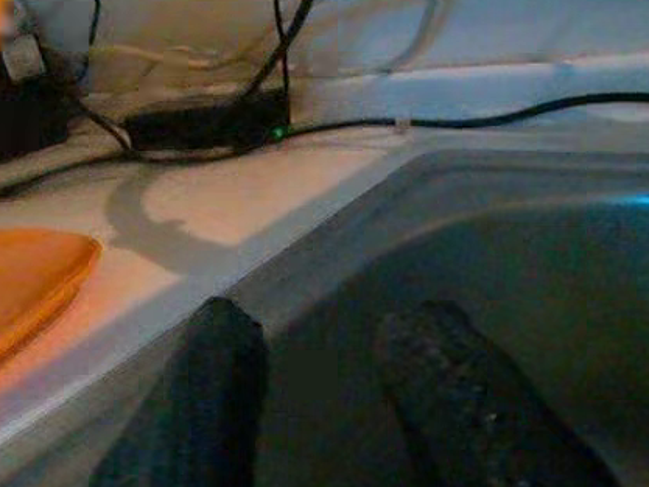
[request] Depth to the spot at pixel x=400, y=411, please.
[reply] 8.4 centimeters.
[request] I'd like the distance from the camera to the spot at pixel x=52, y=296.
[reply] 25.1 centimeters.
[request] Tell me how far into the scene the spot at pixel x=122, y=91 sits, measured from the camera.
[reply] 56.8 centimeters.
